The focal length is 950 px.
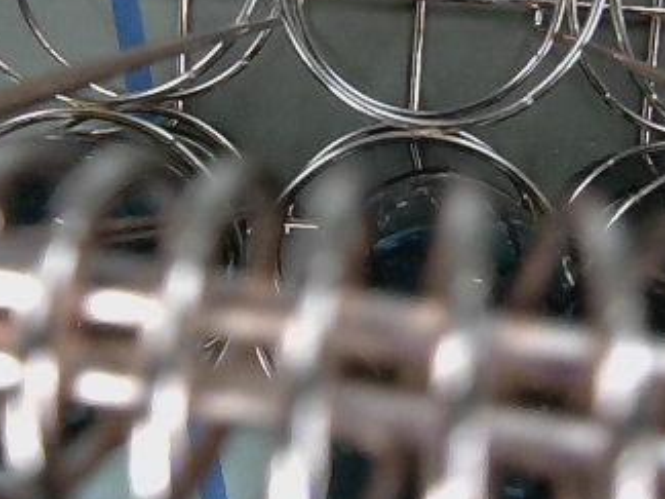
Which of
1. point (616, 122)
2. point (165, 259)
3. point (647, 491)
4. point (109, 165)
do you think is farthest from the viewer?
point (616, 122)

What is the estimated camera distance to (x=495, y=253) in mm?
202

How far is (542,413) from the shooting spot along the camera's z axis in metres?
0.08

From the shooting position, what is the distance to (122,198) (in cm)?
21.2

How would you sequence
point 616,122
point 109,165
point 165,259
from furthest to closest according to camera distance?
point 616,122 → point 165,259 → point 109,165

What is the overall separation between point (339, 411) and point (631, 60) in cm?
28.9

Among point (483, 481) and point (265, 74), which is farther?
point (265, 74)

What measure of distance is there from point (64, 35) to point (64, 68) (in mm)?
14

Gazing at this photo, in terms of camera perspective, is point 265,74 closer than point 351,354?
No

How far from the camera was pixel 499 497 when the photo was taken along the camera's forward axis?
0.10 metres

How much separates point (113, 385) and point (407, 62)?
27.7cm

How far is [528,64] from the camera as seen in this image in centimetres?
33.2

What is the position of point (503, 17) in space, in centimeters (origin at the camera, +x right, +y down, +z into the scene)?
(6.3, -8.5, 34.0)

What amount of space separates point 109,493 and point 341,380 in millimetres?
328

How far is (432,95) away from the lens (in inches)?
13.66

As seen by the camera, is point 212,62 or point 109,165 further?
point 212,62

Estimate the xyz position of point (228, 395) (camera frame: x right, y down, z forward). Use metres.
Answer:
(-0.008, 0.012, 0.081)

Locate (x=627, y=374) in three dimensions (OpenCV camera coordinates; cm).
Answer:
(2.3, 1.0, 7.4)

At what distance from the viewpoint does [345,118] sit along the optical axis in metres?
0.35

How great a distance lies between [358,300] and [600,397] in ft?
0.07

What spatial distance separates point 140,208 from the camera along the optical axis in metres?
0.25

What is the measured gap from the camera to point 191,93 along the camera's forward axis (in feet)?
1.14

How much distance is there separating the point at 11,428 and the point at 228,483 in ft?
0.99
